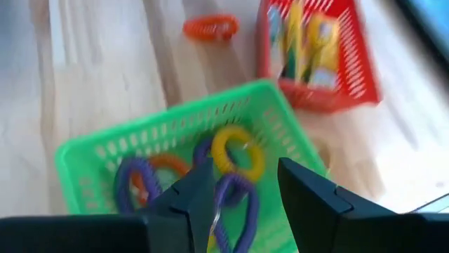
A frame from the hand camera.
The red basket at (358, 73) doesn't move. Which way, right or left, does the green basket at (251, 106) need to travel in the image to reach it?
Right
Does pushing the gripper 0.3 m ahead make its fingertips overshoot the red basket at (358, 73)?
Yes
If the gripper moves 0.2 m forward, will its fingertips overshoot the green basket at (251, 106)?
Yes
